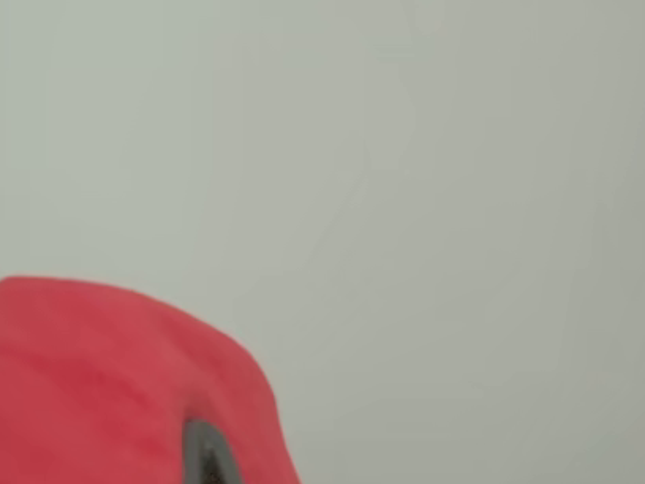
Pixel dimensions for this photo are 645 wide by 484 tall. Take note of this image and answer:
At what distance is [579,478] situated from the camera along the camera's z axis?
598mm

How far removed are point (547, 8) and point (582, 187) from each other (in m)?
0.12

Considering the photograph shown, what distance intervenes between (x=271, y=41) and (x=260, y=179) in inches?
3.17

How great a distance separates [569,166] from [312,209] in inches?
6.86

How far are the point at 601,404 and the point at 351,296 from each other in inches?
8.26

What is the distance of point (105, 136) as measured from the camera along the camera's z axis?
1.562 feet

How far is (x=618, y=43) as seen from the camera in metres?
0.56

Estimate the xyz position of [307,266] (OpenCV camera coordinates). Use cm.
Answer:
(-1.2, 1.6, 52.0)

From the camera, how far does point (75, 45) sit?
0.47 meters

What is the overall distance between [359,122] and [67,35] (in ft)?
0.61

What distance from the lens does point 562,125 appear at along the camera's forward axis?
555 mm

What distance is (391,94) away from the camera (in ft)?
1.71

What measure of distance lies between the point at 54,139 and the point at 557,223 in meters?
0.34

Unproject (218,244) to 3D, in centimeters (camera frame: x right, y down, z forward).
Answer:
(-6.8, 0.1, 50.3)

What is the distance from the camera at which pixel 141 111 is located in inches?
18.91

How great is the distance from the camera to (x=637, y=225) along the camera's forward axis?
22.78 inches

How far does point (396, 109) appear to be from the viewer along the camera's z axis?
20.60 inches

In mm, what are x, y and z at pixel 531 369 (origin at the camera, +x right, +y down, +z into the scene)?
(146, 91, 574)
